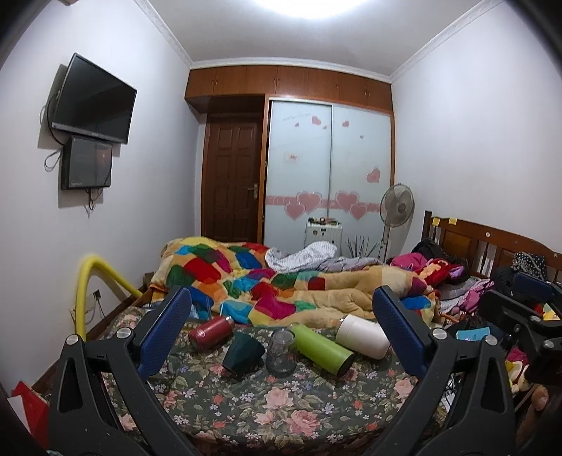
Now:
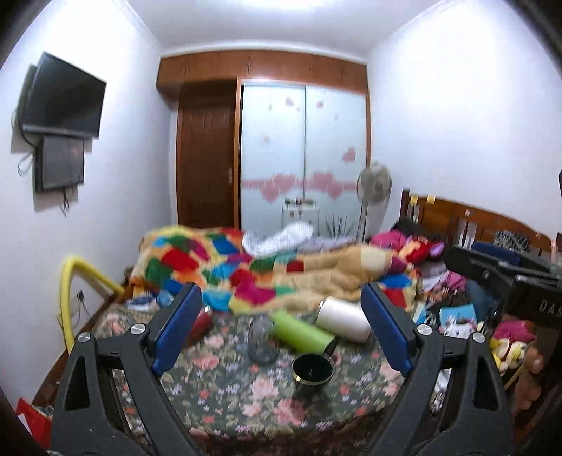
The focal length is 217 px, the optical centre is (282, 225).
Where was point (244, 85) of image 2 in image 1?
[272, 101]
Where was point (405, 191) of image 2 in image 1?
[427, 213]
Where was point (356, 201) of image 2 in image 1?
[379, 222]
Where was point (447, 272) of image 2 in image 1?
[465, 295]
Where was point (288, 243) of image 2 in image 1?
[311, 260]
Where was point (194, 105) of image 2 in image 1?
[221, 119]
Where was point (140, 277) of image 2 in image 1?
[160, 282]
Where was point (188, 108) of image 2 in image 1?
[215, 122]
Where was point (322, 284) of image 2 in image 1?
[342, 301]
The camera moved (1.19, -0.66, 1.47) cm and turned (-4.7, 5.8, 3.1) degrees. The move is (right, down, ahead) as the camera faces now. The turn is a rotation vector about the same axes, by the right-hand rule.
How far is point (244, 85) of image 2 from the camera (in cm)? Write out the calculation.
In image 1: (272, 101)
Lens distortion: too large to triangulate
Estimated depth: about 205.1 cm
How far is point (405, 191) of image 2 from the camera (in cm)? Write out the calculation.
In image 1: (427, 213)
Lens distortion: too large to triangulate
Estimated depth: about 166.5 cm
